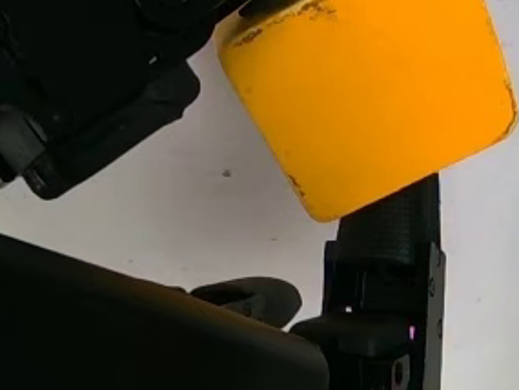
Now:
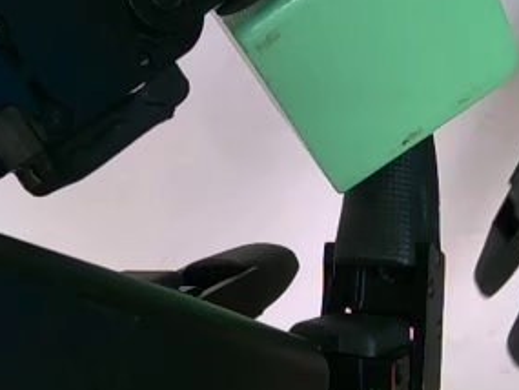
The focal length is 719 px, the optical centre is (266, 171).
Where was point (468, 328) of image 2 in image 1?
out of view
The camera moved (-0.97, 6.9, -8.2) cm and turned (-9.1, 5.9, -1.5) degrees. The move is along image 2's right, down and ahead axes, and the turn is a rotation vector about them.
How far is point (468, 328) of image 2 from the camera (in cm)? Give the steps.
Match in image 1: out of view, so can't triangulate
Depth by eye ≈ 63.9 cm
